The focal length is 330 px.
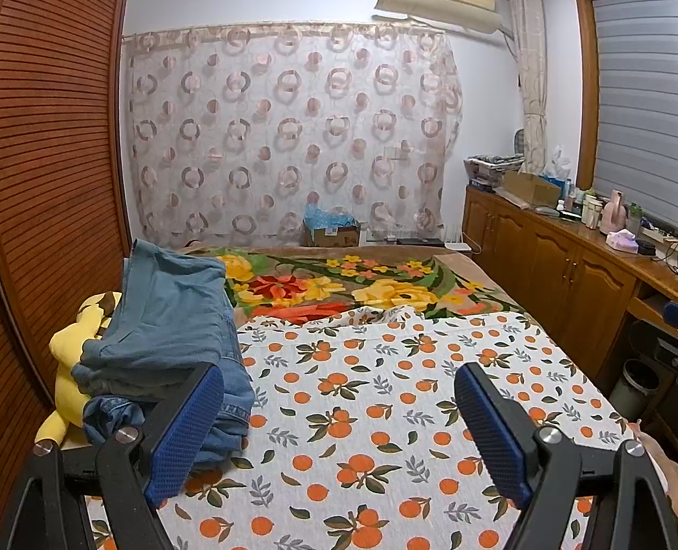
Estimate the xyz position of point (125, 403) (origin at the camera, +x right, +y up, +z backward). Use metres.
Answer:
(-0.193, -0.115, -0.239)

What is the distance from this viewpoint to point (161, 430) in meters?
0.071

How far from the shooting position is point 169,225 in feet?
6.594

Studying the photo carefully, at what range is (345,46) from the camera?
1.732 m

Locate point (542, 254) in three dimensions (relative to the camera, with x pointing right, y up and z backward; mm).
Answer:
(1080, 113, -1530)

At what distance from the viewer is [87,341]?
24.8cm

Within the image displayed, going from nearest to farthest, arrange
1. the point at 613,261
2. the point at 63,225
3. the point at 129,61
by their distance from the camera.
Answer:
the point at 63,225
the point at 613,261
the point at 129,61

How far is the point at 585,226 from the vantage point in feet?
4.688

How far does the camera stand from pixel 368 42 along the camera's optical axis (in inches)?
68.29

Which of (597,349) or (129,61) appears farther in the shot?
(129,61)

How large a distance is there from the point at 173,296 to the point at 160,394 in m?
0.131

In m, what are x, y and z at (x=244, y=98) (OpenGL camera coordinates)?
(-0.576, 1.087, -1.778)

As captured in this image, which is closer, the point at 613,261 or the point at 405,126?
the point at 613,261

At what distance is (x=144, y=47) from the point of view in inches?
59.25

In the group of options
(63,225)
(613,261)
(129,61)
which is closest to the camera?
(63,225)

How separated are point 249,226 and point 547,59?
235.9 centimetres

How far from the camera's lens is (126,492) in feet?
0.160

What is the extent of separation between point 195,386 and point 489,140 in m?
2.503

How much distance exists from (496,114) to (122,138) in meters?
2.580

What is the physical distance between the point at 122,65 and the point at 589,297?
2.991 meters

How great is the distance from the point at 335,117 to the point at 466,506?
2065 mm

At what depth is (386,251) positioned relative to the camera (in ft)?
5.054

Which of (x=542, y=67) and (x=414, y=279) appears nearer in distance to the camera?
(x=414, y=279)
